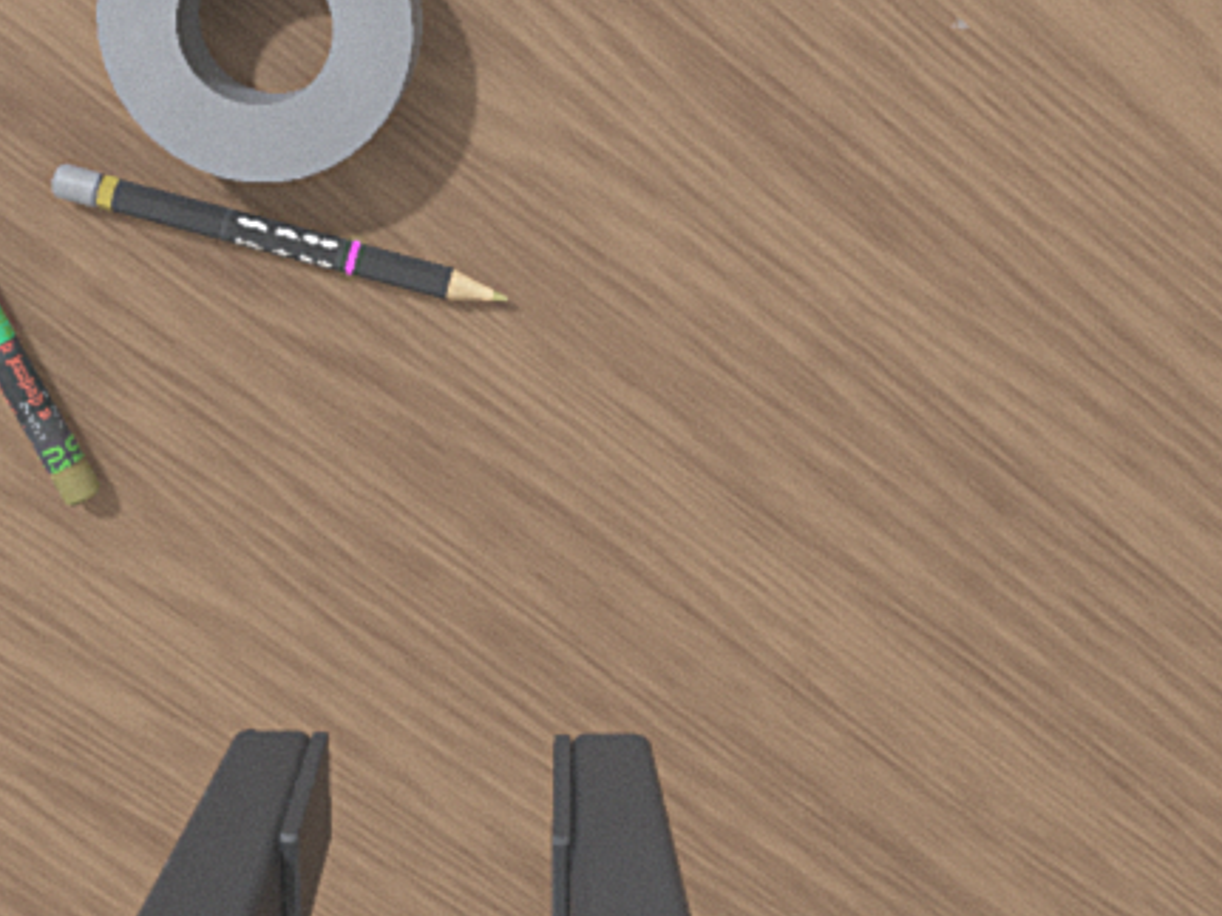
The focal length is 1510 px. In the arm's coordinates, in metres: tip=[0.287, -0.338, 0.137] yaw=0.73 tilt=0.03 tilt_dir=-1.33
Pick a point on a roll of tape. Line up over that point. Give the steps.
Roll of tape: pixel (180, 58)
Spot straight below the gripper: (532, 233)
Error right in the image ≈ -0.071 m
Error up in the image ≈ 0.041 m
Image right, in the arm's axes = (cos(yaw), sin(yaw)) = (cos(0.73), sin(0.73)) = (0.745, 0.667)
Image up, in the arm's axes = (-sin(yaw), cos(yaw)) = (-0.667, 0.745)
Move = error right × image right + error up × image up = -0.071 × (0.745, 0.667) + 0.041 × (-0.667, 0.745) = (-0.080, -0.017) m
Target = tip + move = (0.287, -0.338) + (-0.080, -0.017) = (0.207, -0.355) m
Length of the move = √((-0.080)² + (-0.017)²) = 0.082 m
Lined up before moving (within 0.02 m)? 0.082 ≥ 0.02, so no
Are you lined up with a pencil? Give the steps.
Pencil: pixel (265, 233)
Spot straight below the gripper: (532, 233)
Error right in the image ≈ -0.058 m
Error up in the image ≈ 0.001 m
Image right, in the arm's axes = (cos(yaw), sin(yaw)) = (cos(0.73), sin(0.73)) = (0.745, 0.667)
Image up, in the arm's axes = (-sin(yaw), cos(yaw)) = (-0.667, 0.745)
Move = error right × image right + error up × image up = -0.058 × (0.745, 0.667) + 0.001 × (-0.667, 0.745) = (-0.044, -0.038) m
Target = tip + move = (0.287, -0.338) + (-0.044, -0.038) = (0.243, -0.376) m
Length of the move = √((-0.044)² + (-0.038)²) = 0.058 m
Lined up (within 0.02 m)? 0.058 ≥ 0.02, so no
